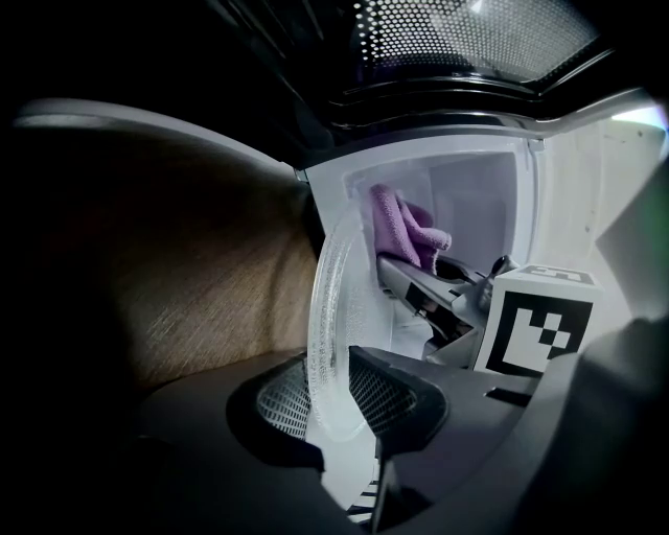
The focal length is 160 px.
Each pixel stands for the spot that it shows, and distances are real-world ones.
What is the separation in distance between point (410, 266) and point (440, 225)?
276mm

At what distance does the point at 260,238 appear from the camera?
9.3cm

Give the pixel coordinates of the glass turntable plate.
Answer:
(332, 304)

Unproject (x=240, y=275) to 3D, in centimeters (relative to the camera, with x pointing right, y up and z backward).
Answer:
(-4.8, -0.3, -7.5)

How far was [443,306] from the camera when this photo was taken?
11.0 centimetres

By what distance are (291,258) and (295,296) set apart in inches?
1.21

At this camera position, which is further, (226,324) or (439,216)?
(439,216)

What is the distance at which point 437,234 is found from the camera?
138 mm

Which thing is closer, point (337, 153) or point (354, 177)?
point (337, 153)

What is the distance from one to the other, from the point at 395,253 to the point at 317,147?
115 millimetres

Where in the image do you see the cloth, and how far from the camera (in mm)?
(402, 225), 144 mm

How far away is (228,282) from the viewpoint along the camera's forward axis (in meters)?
0.067

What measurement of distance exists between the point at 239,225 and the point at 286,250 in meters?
0.047

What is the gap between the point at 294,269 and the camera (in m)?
0.129

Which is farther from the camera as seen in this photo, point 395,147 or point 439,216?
point 439,216

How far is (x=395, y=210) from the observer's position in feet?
0.463

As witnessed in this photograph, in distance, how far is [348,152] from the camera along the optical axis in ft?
0.334

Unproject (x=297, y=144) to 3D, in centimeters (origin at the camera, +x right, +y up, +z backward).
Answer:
(-2.1, 7.3, -7.7)

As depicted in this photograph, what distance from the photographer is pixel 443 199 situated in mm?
286
